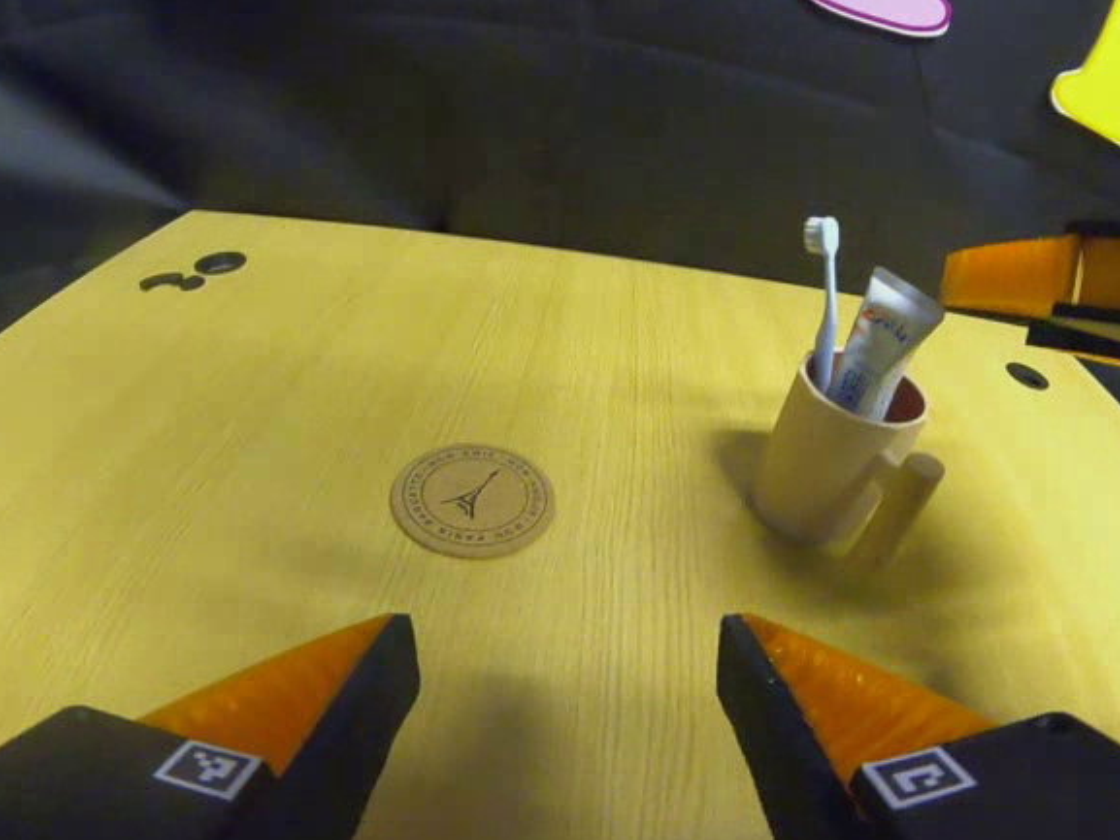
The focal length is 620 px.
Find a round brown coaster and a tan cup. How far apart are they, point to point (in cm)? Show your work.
Round brown coaster: at (472, 497), depth: about 33.4 cm
Tan cup: at (843, 482), depth: about 29.7 cm
Offset in the image plane: about 19.7 cm
Depth offset = 33.4 - 29.7 = 3.7 cm
Distance = sqrt(offset in the image plane^2 + depth offset^2) = sqrt(19.7^2 + 3.7^2) = 20.0 cm
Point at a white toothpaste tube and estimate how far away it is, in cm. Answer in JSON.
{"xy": [903, 313], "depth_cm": 25.3}
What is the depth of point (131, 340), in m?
0.41
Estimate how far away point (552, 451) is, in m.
0.38
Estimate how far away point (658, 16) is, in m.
0.44
